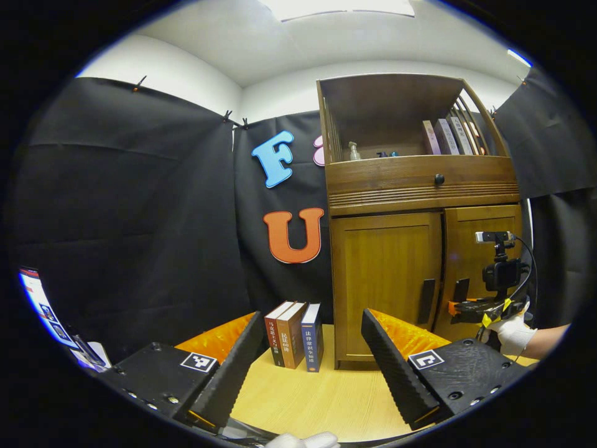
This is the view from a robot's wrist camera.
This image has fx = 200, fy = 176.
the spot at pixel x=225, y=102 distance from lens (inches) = 53.0
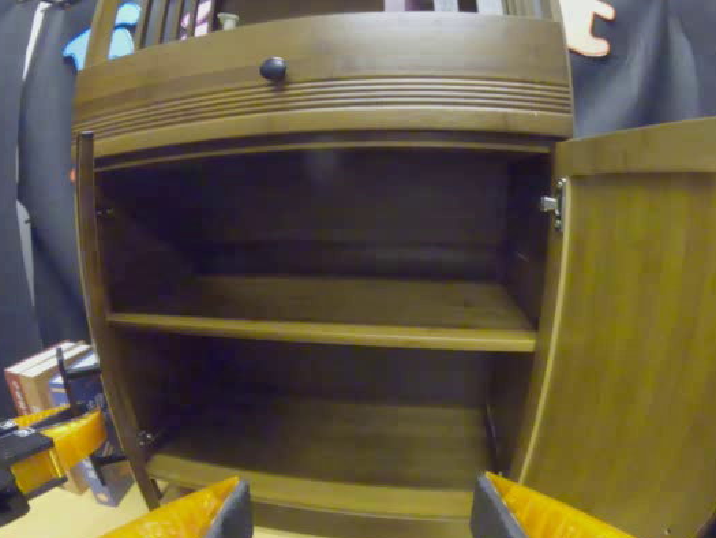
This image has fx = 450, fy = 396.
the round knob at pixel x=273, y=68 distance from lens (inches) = 15.2
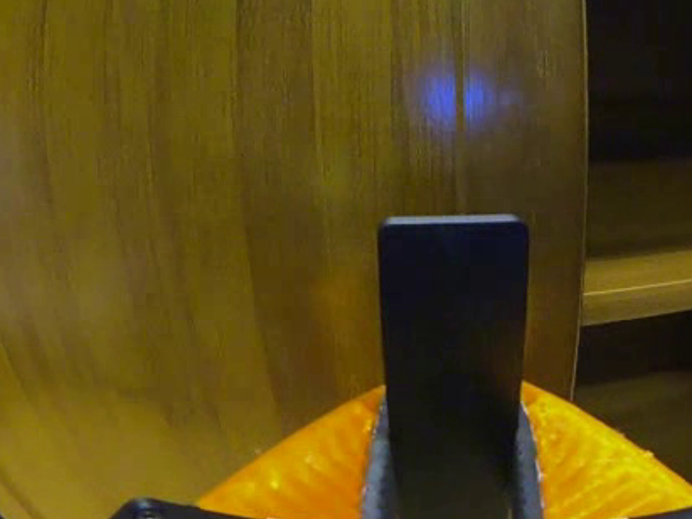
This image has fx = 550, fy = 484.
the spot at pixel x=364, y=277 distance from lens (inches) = 5.4
